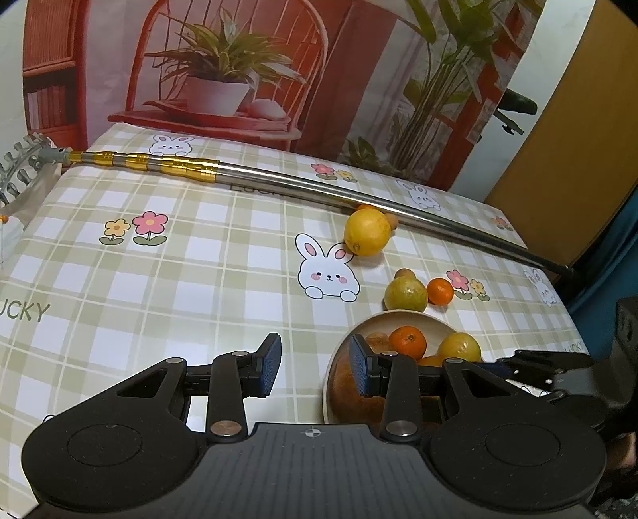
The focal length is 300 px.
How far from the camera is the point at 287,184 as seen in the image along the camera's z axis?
38.7cm

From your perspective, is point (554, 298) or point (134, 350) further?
point (554, 298)

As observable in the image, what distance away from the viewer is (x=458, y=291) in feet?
1.265

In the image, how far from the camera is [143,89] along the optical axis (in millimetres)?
488

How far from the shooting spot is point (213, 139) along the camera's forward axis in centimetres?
46.7

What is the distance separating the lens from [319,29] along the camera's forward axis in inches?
18.50

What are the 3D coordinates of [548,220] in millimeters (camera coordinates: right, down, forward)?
(617, -126, 592)

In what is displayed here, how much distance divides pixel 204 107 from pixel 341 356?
0.608 meters

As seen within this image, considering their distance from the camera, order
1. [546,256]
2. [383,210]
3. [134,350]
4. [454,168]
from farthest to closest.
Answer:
[454,168]
[546,256]
[383,210]
[134,350]

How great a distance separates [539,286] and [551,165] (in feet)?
1.090

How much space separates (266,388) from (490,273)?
0.472 meters

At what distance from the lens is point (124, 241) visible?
26.8 centimetres

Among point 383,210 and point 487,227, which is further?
point 487,227

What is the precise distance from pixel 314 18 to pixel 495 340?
2.187 ft

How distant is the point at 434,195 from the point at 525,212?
316 mm

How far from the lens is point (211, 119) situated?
0.590 m

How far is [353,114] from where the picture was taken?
0.650m

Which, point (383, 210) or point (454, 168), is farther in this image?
point (454, 168)

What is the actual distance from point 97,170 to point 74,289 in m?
0.211

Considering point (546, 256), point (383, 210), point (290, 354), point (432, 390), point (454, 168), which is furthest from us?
point (454, 168)

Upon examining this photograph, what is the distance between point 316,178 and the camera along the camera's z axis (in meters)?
0.464

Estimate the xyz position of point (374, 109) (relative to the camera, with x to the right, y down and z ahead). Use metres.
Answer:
(0.149, -0.389, 0.642)

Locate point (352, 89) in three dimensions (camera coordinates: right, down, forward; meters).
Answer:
(0.090, -0.414, 0.596)
